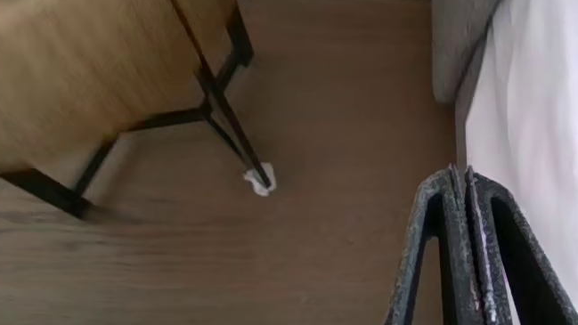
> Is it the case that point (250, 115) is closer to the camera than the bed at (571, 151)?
No
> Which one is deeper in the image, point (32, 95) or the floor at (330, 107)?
The floor at (330, 107)
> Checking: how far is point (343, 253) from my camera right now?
88 cm
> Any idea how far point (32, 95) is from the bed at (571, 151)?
32 cm
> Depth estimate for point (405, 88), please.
100 cm
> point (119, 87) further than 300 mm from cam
Yes
